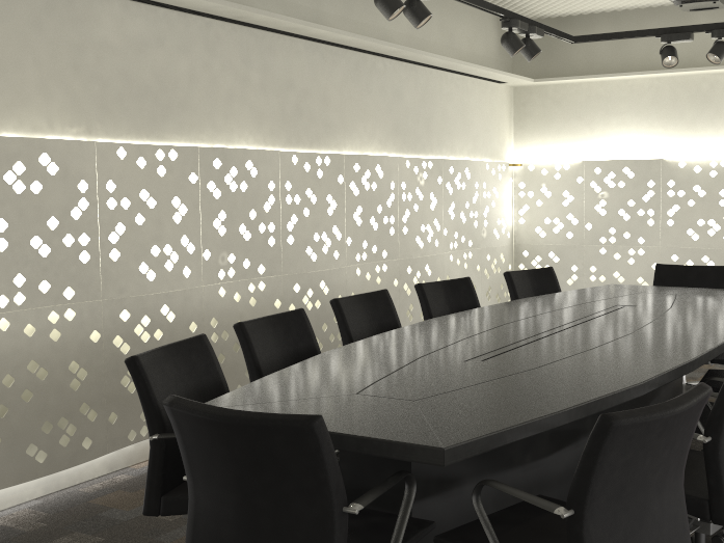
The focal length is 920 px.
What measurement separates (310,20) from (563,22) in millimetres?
2804

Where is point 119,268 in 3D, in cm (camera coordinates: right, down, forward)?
(-101, -1, 396)

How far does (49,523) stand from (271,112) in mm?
2346

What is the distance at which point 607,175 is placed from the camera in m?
6.88

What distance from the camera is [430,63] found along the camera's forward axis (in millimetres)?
6015

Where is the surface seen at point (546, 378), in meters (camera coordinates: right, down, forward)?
(0.53, 0.31, 2.62)

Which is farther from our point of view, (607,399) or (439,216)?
(439,216)

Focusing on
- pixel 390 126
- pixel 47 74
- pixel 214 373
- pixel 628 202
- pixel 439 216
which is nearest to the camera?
pixel 214 373

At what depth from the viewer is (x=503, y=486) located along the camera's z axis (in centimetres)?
197

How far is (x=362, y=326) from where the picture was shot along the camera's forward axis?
155 inches

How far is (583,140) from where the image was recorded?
712 centimetres

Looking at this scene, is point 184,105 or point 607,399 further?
point 184,105

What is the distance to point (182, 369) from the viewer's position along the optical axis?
278 centimetres

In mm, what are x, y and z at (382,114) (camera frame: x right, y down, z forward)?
(132, -982, 5768)

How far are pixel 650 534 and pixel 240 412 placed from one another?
92 cm

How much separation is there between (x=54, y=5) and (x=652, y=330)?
8.72 ft

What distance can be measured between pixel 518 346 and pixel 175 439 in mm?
1216

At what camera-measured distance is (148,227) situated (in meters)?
4.09

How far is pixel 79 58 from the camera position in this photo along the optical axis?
12.6 ft

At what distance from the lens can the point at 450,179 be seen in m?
6.41

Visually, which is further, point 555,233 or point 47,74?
point 555,233

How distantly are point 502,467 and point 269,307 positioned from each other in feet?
7.95

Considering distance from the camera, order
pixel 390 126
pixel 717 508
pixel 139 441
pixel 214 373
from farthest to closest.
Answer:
pixel 390 126
pixel 139 441
pixel 214 373
pixel 717 508
